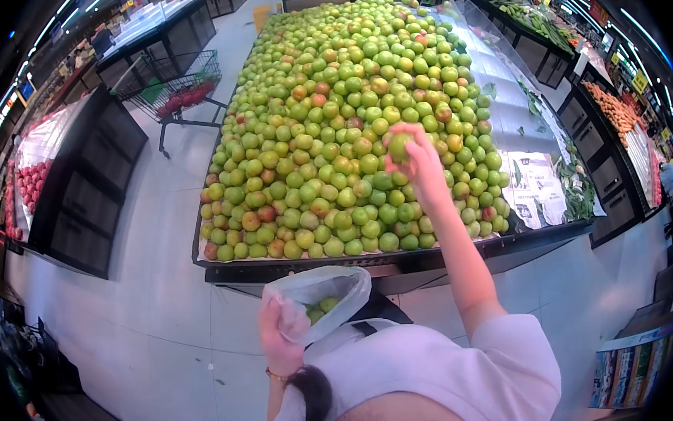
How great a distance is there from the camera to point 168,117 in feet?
4.635

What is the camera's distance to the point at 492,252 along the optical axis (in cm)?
57.9

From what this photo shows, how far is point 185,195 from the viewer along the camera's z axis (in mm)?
1516

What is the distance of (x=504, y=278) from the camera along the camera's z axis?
4.312 ft

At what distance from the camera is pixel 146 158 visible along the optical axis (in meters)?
1.675

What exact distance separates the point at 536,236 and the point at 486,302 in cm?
46.2

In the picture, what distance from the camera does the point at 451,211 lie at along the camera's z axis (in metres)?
0.305

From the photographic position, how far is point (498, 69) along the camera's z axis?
58.2 cm

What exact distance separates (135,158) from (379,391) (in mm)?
2449

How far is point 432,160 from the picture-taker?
11.68 inches

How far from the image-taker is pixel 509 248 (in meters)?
0.572

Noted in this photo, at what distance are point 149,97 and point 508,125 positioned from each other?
2.101m

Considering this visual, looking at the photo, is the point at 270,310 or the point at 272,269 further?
the point at 272,269

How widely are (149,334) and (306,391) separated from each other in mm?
1705

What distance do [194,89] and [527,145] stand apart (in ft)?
6.183

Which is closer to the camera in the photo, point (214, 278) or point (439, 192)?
point (439, 192)

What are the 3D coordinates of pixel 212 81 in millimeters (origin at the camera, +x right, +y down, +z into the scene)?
(-893, -932, 1372)

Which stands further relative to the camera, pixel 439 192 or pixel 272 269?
pixel 272 269

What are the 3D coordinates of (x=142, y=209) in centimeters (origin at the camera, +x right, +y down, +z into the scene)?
(-159.6, -1.1, 148.8)

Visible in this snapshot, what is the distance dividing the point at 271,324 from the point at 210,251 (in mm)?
287

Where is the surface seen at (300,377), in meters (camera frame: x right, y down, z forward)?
(-0.042, 0.198, 0.230)
